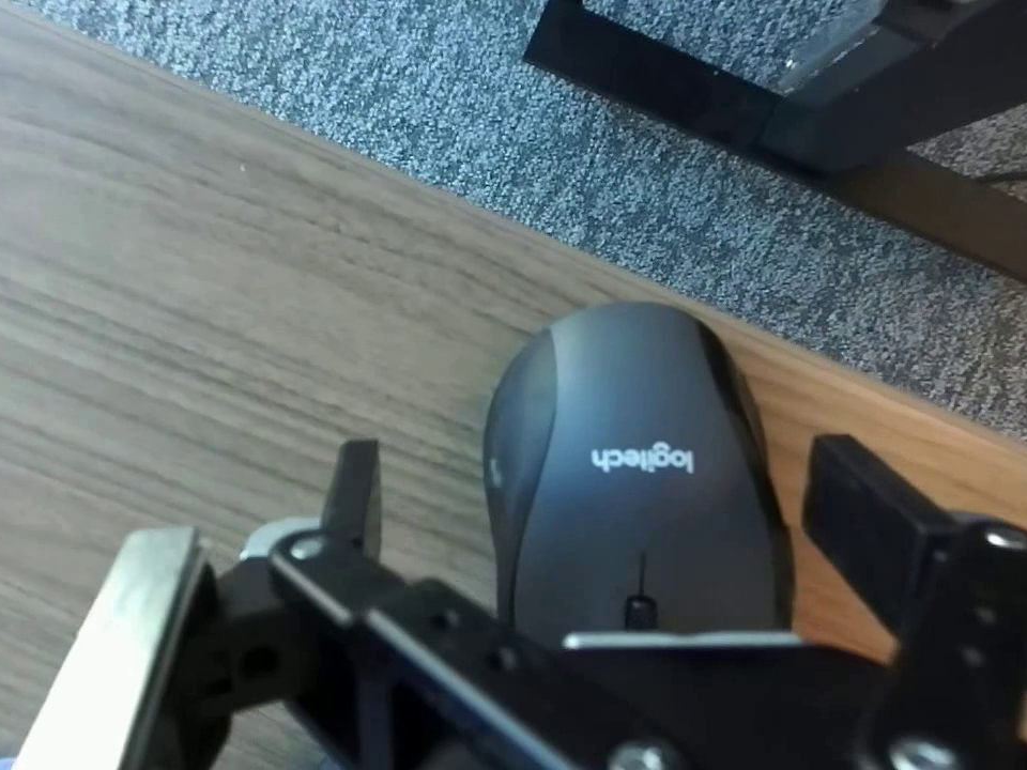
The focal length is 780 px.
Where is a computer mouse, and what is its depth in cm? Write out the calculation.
Location: (638, 461)
Endpoints: (485, 483), (767, 460)
Size in the image = √((767 - 485)² + (483 - 460)²) = 283 px
Actual size ≈ 6.4 cm
Depth = focal length × actual size / size in the image = 780 × 6.4 / 283 = 17.6 cm
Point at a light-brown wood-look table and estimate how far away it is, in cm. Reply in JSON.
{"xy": [146, 268], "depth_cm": 20.4}
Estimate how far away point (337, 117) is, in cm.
91.6
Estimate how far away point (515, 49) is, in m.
0.892
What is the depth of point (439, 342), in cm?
20.1
